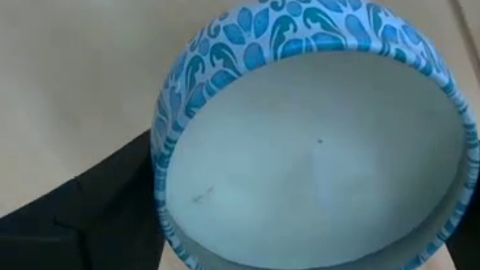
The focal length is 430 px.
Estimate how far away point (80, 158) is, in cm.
13.9
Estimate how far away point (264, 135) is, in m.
0.083
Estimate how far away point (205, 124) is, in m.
0.080
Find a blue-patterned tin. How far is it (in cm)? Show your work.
Pixel: (316, 146)
Opposite edges: (158, 208), (457, 89)
Apparent span = √((457 - 158)² + (208 - 89)²) = 322 px
Actual span ≈ 5.8 cm
Distance from the camera = focal length × actual span / apparent span = 430 × 5.8 / 322 = 7.7 cm
